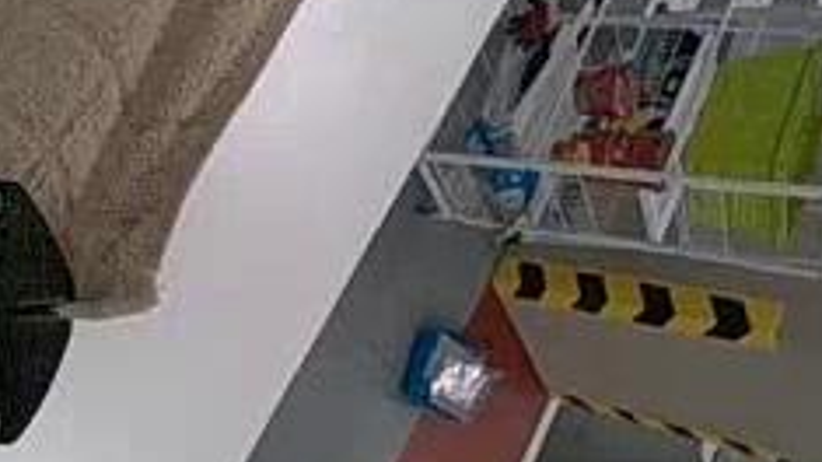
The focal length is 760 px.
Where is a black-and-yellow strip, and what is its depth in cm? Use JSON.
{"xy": [701, 313], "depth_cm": 203.2}
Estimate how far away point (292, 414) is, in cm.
178.7
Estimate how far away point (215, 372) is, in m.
0.415
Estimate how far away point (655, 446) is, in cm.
442.8
